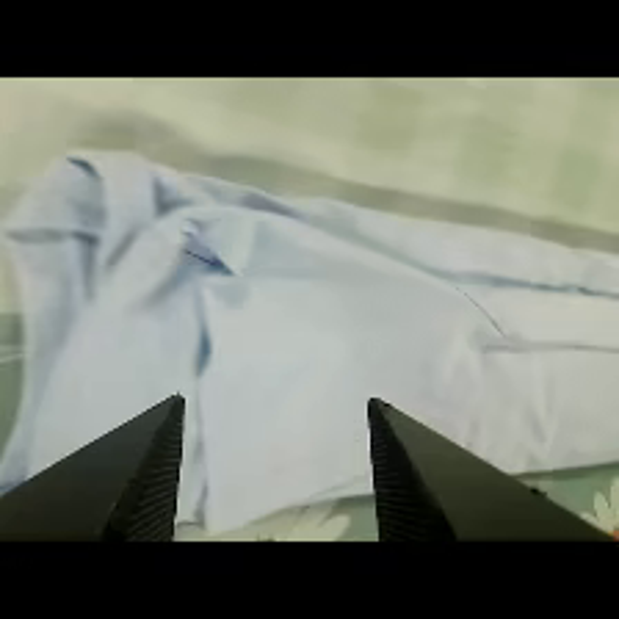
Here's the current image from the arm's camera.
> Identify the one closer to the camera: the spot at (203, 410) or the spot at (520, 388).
spot at (203, 410)
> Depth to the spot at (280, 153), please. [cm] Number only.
34.6
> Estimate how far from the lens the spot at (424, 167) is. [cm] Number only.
38.8
